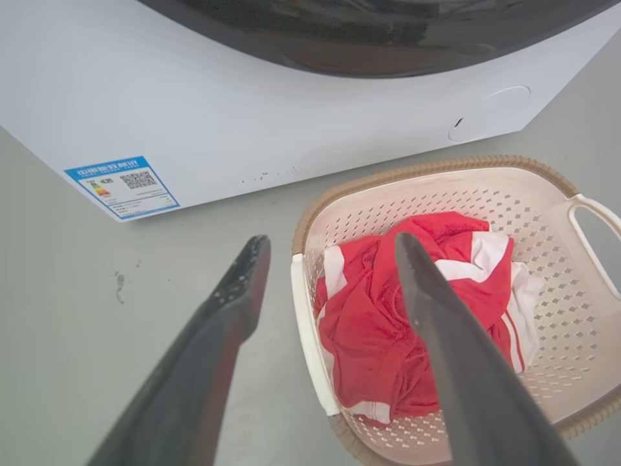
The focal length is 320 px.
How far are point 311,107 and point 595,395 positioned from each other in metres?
0.360

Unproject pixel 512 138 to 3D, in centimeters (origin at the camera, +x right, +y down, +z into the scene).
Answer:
(35.1, -16.5, 51.2)

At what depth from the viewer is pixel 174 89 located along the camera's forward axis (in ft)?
0.828

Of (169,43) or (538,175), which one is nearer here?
(169,43)

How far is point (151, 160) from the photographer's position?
322 mm

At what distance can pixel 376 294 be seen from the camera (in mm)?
346

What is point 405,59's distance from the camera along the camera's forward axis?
22.4 centimetres

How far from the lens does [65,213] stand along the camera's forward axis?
45.6 cm

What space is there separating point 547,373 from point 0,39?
0.524 metres

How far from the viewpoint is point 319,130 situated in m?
0.349

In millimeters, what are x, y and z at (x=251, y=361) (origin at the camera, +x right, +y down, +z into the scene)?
(-68, 152, 385)

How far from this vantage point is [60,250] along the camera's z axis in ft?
1.428

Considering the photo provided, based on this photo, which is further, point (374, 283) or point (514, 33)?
point (374, 283)

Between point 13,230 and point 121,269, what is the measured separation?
0.170 meters

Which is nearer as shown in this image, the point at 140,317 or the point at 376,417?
the point at 376,417

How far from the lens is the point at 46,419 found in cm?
36.4

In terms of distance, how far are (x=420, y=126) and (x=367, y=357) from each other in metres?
0.289

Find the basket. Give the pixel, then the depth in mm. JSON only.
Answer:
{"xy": [574, 310], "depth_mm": 312}
